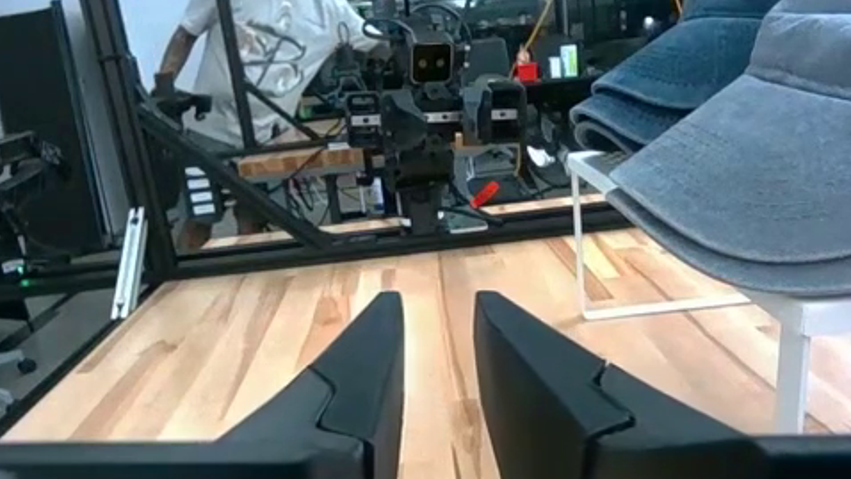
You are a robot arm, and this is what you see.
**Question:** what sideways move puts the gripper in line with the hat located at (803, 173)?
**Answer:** right 13.6 cm

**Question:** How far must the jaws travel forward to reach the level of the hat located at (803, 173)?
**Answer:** 10.4 cm

